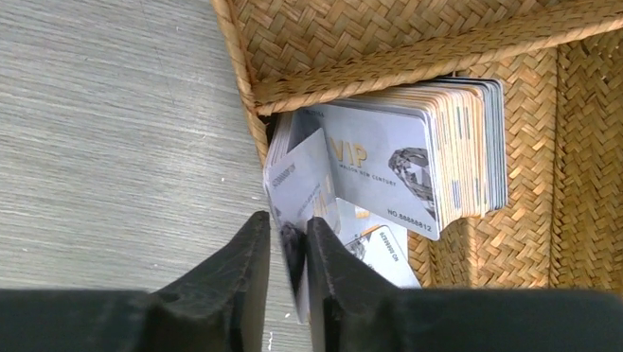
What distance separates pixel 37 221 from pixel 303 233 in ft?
0.568

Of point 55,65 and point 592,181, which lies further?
point 592,181

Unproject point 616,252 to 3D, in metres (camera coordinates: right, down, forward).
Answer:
(0.177, 0.044, 0.243)

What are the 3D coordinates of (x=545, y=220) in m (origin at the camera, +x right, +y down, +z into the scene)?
(0.154, 0.029, 0.275)

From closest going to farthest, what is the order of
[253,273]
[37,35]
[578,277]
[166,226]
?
1. [253,273]
2. [37,35]
3. [166,226]
4. [578,277]

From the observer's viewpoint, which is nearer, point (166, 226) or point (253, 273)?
point (253, 273)

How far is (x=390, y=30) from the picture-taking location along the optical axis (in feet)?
0.702

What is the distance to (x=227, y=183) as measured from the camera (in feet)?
0.764

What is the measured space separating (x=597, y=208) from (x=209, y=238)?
231mm

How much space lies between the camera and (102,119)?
0.208m

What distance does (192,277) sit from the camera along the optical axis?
0.085m

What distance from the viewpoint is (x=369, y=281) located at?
8.5 centimetres

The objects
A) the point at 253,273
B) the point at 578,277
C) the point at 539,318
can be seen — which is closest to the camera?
the point at 539,318

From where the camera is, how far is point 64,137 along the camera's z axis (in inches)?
8.21

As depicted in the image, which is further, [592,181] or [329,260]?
[592,181]

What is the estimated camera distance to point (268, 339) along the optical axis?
0.283 metres

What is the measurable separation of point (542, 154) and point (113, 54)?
0.252 m

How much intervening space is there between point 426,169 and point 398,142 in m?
0.015

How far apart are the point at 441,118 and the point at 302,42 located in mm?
94

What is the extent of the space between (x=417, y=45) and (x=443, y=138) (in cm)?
8.1

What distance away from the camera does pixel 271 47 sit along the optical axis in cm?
20.8

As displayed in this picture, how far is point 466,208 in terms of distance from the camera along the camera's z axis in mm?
162

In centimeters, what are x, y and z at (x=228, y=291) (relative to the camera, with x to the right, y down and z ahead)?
(-1.5, 2.2, 7.6)
